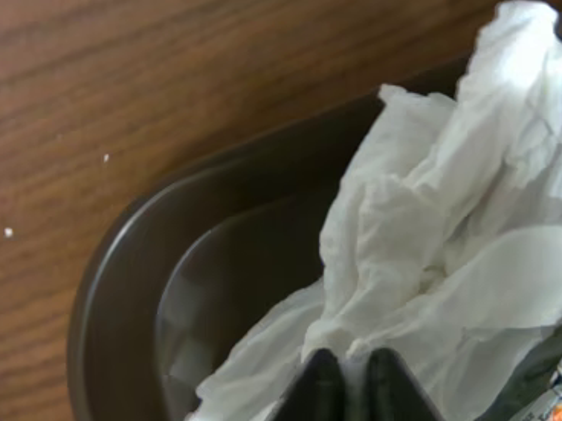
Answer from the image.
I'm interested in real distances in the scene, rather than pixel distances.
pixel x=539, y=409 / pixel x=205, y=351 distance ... 8 cm.
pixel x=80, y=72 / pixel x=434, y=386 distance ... 13 cm.
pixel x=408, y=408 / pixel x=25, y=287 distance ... 13 cm.
